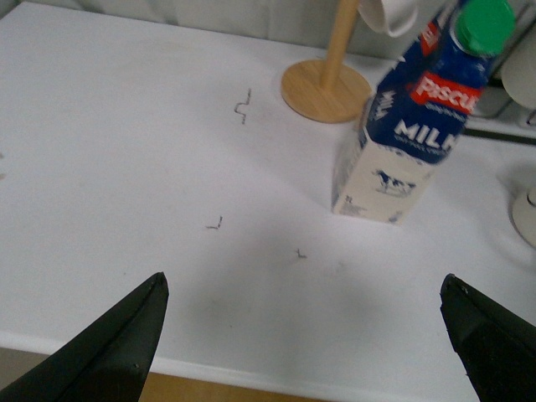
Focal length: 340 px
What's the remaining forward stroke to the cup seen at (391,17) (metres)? 0.336 m
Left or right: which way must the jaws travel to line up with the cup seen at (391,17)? Right
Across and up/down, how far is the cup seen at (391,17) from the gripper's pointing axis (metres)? Right by 0.126 m, up by 0.067 m
